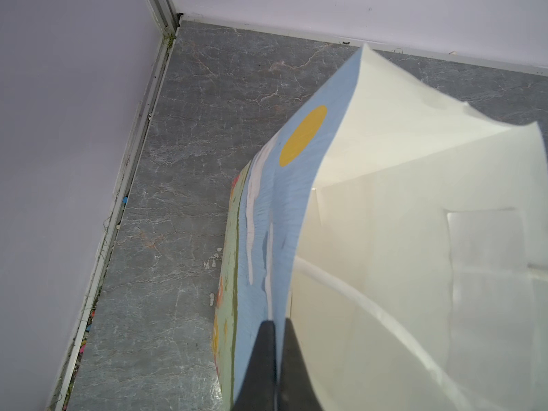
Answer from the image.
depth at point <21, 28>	24.6 cm.
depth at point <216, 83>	42.6 cm.
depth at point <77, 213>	34.6 cm.
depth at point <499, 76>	44.8 cm.
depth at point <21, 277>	27.9 cm.
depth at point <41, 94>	27.4 cm.
